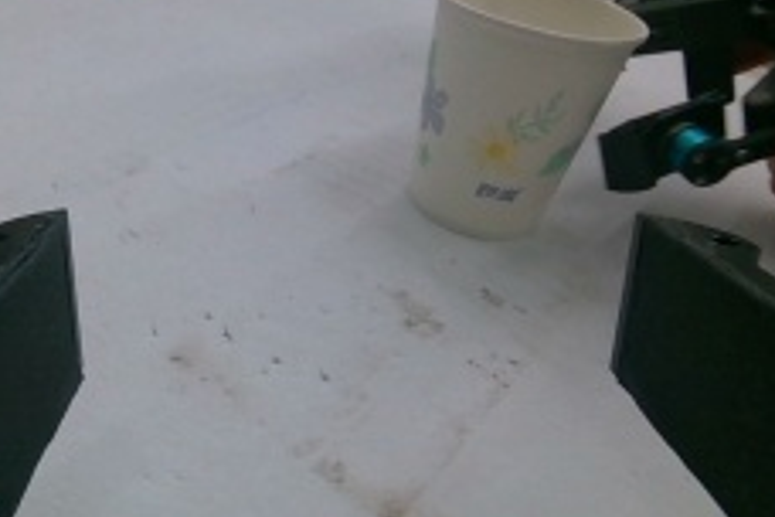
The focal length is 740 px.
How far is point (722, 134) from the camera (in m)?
0.235
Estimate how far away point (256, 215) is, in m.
0.266
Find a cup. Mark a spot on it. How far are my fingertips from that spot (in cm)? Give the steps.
Where the fingertips would meet: pixel (345, 296), depth ≈ 11.4 cm
Cup: pixel (535, 42), depth ≈ 22.5 cm
Ahead = object depth - fingertip depth = 22.5 - 11.4 = 11.1 cm
Right of the fingertips ≈ 6.8 cm
Down from the fingertips ≈ -7.0 cm
Straight-line distance = √(ahead² + right² + down²) = √(11.1² + 6.8² + (-7.0)²) = 14.8 cm
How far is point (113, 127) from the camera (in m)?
0.305
